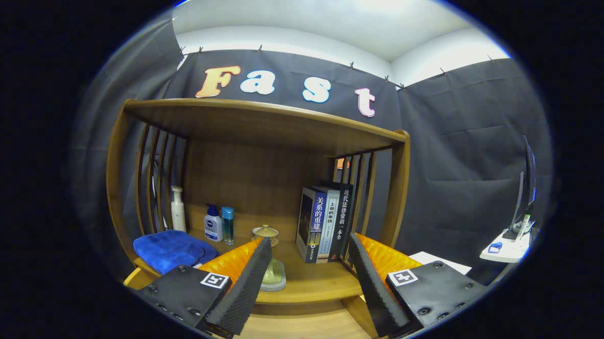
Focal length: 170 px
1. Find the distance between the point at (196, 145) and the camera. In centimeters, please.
Roughly 50.5 centimeters
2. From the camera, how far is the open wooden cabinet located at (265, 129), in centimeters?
Roughly 32.5 centimeters
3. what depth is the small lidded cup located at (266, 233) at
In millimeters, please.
Roughly 463 millimeters
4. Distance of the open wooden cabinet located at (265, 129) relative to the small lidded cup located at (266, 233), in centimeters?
Roughly 34.4 centimeters
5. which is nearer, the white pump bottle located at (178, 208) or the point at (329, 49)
The white pump bottle located at (178, 208)
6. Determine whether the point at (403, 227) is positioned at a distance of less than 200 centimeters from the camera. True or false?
True
